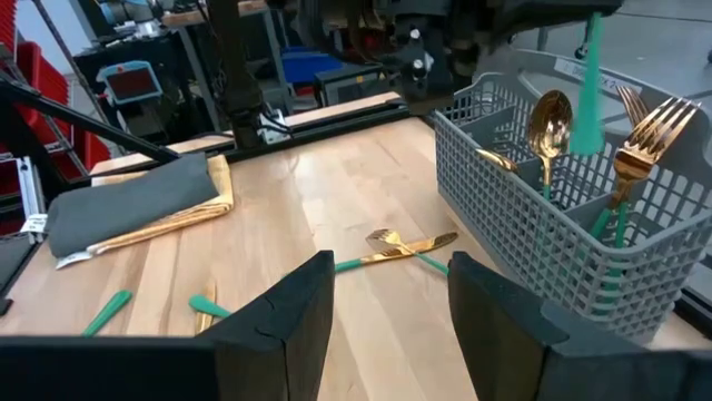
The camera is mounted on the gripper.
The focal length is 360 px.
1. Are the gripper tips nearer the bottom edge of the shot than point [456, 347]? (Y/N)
N.
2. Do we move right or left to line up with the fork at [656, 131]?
Right.
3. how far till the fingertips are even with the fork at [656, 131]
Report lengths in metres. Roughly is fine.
Approx. 0.16 m.
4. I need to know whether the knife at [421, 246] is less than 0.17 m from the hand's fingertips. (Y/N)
N.
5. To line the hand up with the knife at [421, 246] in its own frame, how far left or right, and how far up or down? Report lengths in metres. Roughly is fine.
0.07 m right; 0.15 m down.
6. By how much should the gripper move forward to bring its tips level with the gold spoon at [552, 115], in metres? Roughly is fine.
Approx. 0.26 m.
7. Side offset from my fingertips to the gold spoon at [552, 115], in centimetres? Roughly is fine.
18 cm right.
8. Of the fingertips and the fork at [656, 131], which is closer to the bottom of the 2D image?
The fingertips.
